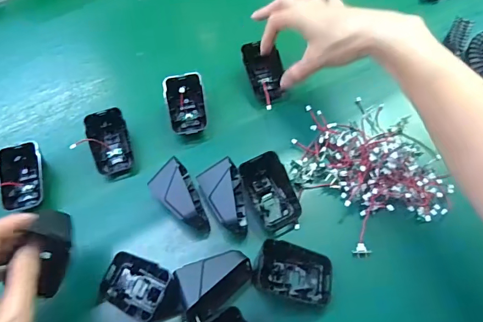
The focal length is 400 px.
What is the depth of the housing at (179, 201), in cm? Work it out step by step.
Endpoints: (154, 174), (210, 230)
Real span ≈ 7.7 cm
Span in pixels = √((210 − 154)² + (230 − 174)²) = 79 px
Depth = focal length × real span / span in pixels = 400 × 7.7 / 79 = 39.0 cm
